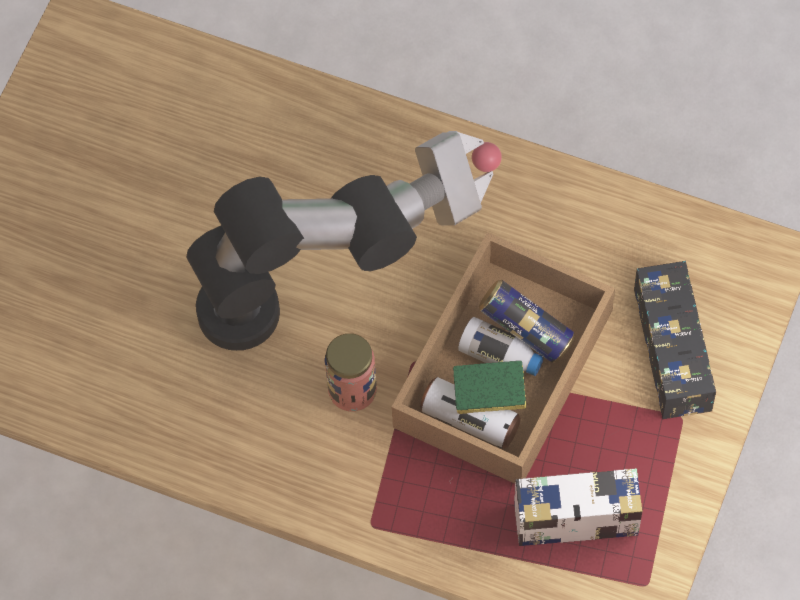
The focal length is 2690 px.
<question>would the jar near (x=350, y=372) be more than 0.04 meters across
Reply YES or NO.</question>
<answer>YES</answer>
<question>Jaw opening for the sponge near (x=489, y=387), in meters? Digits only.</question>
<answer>0.09</answer>
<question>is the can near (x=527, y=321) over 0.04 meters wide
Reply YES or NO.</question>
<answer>YES</answer>
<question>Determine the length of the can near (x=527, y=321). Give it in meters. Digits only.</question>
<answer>0.14</answer>
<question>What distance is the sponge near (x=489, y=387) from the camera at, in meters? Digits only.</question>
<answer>3.71</answer>
